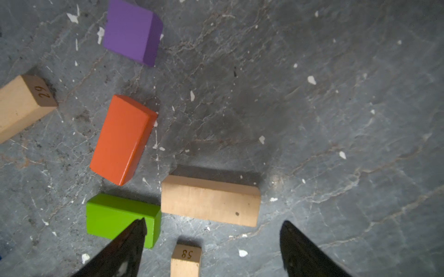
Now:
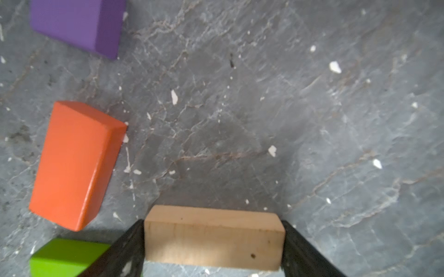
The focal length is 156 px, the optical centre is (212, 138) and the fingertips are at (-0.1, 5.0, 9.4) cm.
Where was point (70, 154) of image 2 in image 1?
[120, 131]
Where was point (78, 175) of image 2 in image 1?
[124, 146]
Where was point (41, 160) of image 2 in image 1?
[100, 135]
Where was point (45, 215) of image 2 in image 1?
[100, 173]
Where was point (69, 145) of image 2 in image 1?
[120, 125]
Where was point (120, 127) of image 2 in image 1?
[153, 115]
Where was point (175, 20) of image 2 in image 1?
[196, 41]
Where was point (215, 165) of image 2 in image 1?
[219, 147]
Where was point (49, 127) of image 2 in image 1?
[108, 113]
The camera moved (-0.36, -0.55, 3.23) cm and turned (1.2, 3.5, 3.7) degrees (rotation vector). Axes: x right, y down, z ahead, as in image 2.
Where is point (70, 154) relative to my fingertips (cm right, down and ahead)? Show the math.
Match in image 1: (120, 131)
Lens distortion: small
Without the rotation = (120, 131) rotated by (-1.2, -3.5, -3.7) degrees = (107, 141)
Parallax in x = 107 − 70 = 37 px
Pixels from centre = 107 − 212 = -105 px
Depth = (focal length × move right − pixels from centre × move ahead) ÷ parallax = (156 × (-0.36) − (-105) × 3.23) ÷ 37 = (-56.16 − (-339.15)) ÷ 37 = 282.99 ÷ 37 = 7.6 cm
Right of the camera = (x − centre x) × depth ÷ focal length = (70 − 212) × 7.6 ÷ 156 = -6.9 cm
Down from the camera = (y − centre y) × depth ÷ focal length = (154 − 138) × 7.6 ÷ 156 = 0.8 cm
From the fingertips = (right, down, depth) − fingertips = (-6.9, 0.8, 7.6) − (-0.1, 5.0, 9.4) = (-6.8, -4.2, -1.8) cm
Between the fingers? no
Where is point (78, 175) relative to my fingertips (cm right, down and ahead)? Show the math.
Match in image 1: (124, 146)
Lens distortion: small
Without the rotation = (124, 146) rotated by (-1.2, -3.5, -3.7) degrees = (112, 156)
Parallax in x = 112 − 78 = 34 px
Pixels from centre = 112 − 212 = -100 px
Depth = (focal length × move right − pixels from centre × move ahead) ÷ parallax = (156 × (-0.36) − (-100) × 3.23) ÷ 34 = (-56.16 − (-323)) ÷ 34 = 266.84 ÷ 34 = 7.8 cm
Right of the camera ≈ -6.8 cm
Down from the camera ≈ 1.7 cm
From the fingertips = (right, down, depth) − fingertips = (-6.8, 1.7, 7.8) − (-0.1, 5.0, 9.4) = (-6.7, -3.3, -1.6) cm
Between the fingers? no
